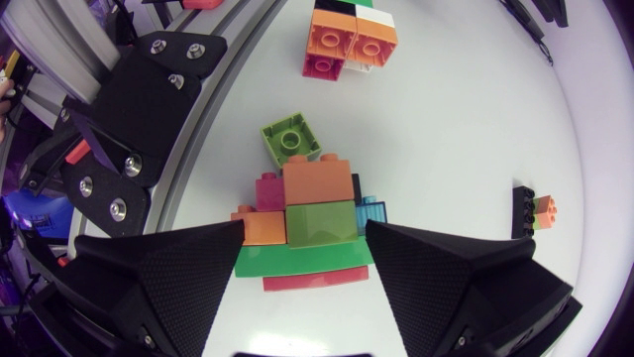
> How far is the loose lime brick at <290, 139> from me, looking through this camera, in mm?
~156 millimetres
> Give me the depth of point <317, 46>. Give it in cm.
~15.2 centimetres
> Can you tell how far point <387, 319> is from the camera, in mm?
~144 millimetres
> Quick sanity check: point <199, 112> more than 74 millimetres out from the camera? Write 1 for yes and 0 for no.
1
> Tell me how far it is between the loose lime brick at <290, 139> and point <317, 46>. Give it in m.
~0.074 metres
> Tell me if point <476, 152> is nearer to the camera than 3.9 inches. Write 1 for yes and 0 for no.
0
